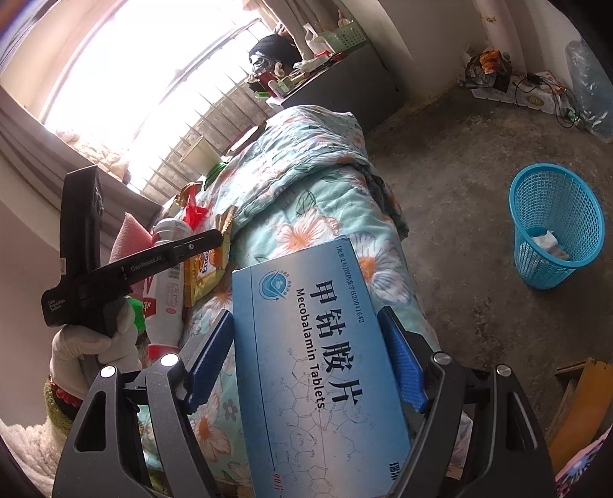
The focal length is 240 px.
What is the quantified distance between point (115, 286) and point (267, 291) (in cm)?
11.9

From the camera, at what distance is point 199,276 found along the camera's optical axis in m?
0.263

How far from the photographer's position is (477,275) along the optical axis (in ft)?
1.644

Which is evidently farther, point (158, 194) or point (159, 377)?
point (158, 194)

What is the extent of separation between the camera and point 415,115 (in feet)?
3.107

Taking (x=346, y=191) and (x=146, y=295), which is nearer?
(x=346, y=191)

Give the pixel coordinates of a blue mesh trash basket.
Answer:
[555,226]

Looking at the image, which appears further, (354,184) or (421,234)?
(421,234)

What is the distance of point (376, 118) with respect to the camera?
41.38 inches

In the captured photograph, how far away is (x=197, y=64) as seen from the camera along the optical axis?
149.2 centimetres

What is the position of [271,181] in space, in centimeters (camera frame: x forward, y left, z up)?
(26.2, 3.7, 8.2)

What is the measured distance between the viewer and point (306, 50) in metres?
0.951

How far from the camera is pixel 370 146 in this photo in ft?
3.399

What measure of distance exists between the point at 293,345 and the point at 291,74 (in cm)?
132.4

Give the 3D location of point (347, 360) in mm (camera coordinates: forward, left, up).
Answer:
(93, -19, -46)

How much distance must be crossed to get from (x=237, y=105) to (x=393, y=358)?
2.462 metres

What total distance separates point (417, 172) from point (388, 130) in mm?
373

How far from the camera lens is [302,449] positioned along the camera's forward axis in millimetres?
72

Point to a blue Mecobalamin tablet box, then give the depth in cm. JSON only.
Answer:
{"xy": [317, 344], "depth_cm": 9.9}
